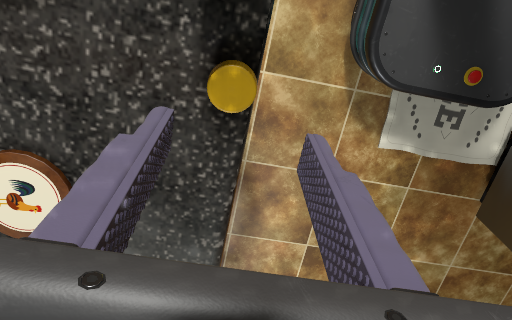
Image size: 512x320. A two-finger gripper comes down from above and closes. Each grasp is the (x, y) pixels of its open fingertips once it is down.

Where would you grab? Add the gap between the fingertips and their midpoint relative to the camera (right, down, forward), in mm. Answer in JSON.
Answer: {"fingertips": [[471, 88], [476, 64]], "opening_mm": 60, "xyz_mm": [554, -212, 961]}

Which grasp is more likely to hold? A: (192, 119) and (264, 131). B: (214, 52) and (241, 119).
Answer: B

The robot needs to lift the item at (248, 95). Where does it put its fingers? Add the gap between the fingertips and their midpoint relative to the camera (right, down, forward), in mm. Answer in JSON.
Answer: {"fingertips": [[195, 80], [270, 89]], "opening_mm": 61, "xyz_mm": [-18, -61, 307]}

